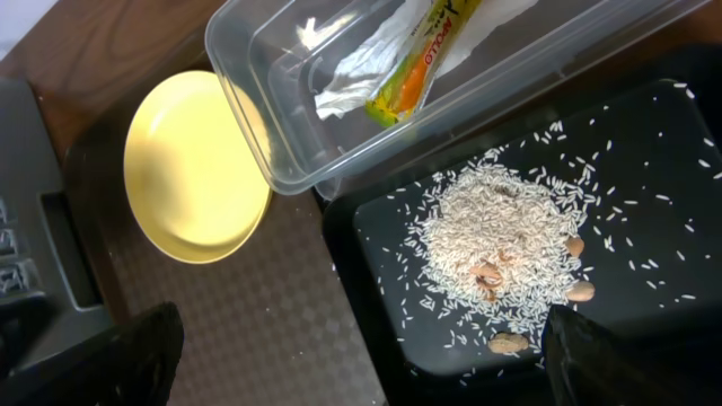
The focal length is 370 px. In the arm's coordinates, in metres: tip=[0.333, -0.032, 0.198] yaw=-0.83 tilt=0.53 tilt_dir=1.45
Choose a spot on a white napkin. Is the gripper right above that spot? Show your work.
White napkin: pixel (364, 67)
Where the gripper would land: (452, 238)
Offset right in the image ≈ -0.066 m
Offset up in the image ≈ 0.132 m
Image right, in the arm's axes = (cos(yaw), sin(yaw)) = (cos(-0.83), sin(-0.83)) = (0.675, -0.738)
Image up, in the arm's axes = (-sin(yaw), cos(yaw)) = (0.738, 0.675)
Move = offset right * image right + offset up * image up = -0.066 * (0.675, -0.738) + 0.132 * (0.738, 0.675) = (0.053, 0.138) m
New position = tip + move = (0.333, -0.032) + (0.053, 0.138) = (0.386, 0.106) m
Length of the move = sqrt(0.053^2 + 0.138^2) = 0.148 m
Lined up (within 0.02 m)? 0.148 >= 0.02, so no
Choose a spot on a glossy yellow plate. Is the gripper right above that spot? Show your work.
Glossy yellow plate: pixel (196, 186)
Where the gripper would land: (452, 238)
Offset right in the image ≈ -0.255 m
Offset up in the image ≈ 0.040 m
Image right, in the arm's axes = (cos(yaw), sin(yaw)) = (cos(-0.83), sin(-0.83)) = (0.675, -0.738)
Image up, in the arm's axes = (-sin(yaw), cos(yaw)) = (0.738, 0.675)
Move = offset right * image right + offset up * image up = -0.255 * (0.675, -0.738) + 0.040 * (0.738, 0.675) = (-0.143, 0.215) m
New position = tip + move = (0.333, -0.032) + (-0.143, 0.215) = (0.190, 0.183) m
Length of the move = sqrt((-0.143)^2 + 0.215^2) = 0.258 m
Lined up (within 0.02 m)? 0.258 >= 0.02, so no
